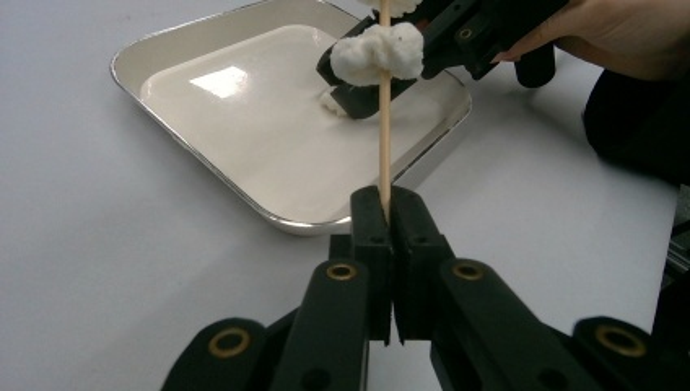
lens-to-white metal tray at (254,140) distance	17.7 cm
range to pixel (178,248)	13.8 cm
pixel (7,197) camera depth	13.8 cm
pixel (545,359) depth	4.7 cm
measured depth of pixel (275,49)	22.8 cm
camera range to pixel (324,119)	19.5 cm
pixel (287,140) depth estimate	18.1 cm
